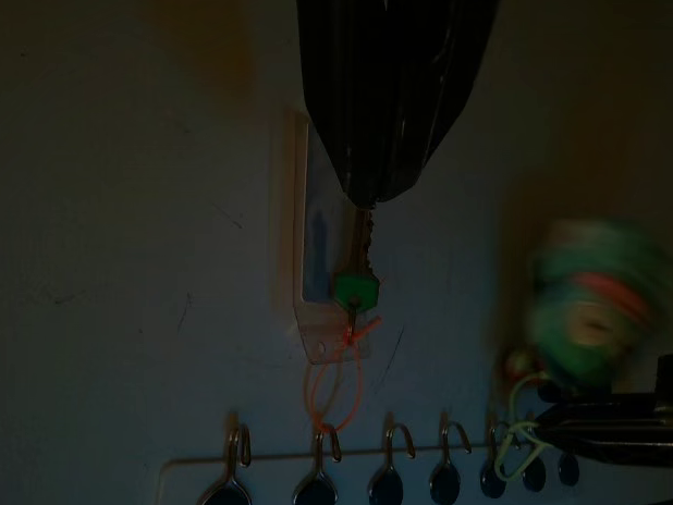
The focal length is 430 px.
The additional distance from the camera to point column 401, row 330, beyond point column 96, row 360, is 76mm.
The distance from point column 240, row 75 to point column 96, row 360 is 117mm.
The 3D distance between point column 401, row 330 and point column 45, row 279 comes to 152mm.
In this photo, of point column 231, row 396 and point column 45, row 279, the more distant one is point column 231, row 396.
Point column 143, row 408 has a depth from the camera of 147mm.
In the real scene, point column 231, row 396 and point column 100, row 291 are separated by 61mm, point to point.
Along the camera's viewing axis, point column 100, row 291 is 145mm out.
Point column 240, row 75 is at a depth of 171mm.
